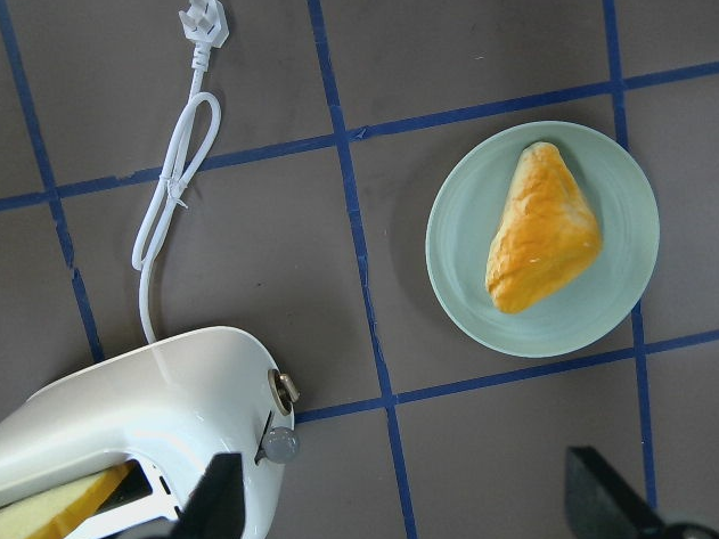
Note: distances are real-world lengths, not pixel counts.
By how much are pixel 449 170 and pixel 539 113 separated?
0.090 metres

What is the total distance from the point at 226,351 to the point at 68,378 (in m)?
0.156

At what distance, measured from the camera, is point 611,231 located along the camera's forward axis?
1.517 feet

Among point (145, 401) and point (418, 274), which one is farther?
point (418, 274)

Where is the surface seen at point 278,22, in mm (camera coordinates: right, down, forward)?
(-65, -200, 425)

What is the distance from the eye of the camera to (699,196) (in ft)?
1.529

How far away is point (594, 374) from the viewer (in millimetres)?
494

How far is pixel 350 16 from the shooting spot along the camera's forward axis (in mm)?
427

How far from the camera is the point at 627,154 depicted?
433mm

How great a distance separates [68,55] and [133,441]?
311 millimetres

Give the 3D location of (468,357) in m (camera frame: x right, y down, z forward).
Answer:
(0.101, 0.081, 0.486)

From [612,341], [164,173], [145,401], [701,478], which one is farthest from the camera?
[701,478]

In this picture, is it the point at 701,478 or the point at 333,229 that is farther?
the point at 701,478

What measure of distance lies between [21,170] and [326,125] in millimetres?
256

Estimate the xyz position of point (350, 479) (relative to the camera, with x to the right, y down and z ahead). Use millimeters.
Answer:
(-9, 200, 503)

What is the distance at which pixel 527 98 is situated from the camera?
444 mm

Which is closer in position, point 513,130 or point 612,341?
point 513,130

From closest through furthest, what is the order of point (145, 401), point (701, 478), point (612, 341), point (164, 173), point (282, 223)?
point (145, 401) < point (164, 173) < point (282, 223) < point (612, 341) < point (701, 478)

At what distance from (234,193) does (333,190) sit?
3.31 inches

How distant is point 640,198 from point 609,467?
0.379 metres

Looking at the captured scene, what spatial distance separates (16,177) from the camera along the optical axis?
0.438 m

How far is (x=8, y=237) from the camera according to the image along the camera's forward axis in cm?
44.7

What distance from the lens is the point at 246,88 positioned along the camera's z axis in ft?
1.423
